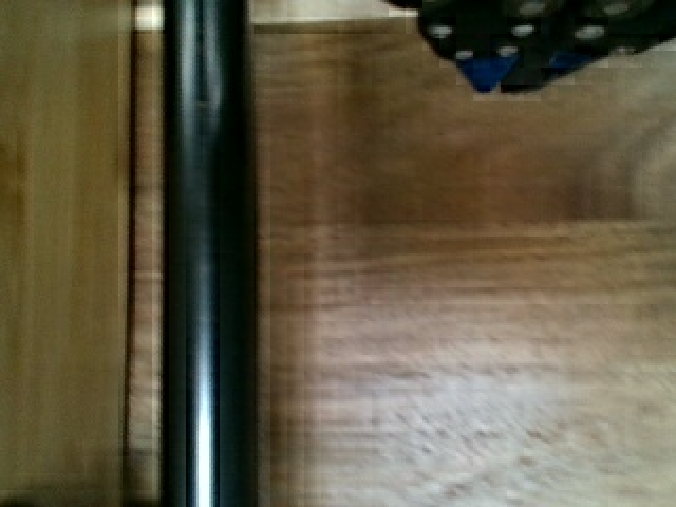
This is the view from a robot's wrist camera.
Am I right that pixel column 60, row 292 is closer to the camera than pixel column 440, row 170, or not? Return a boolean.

True

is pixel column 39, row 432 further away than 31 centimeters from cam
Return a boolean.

False

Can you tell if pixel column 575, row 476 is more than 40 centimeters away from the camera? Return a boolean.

False

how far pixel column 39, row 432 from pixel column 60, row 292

Approx. 3.7 centimeters

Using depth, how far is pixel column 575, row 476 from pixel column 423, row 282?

Approx. 7.4 centimeters

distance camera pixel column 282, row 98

Approx. 22.9 centimeters

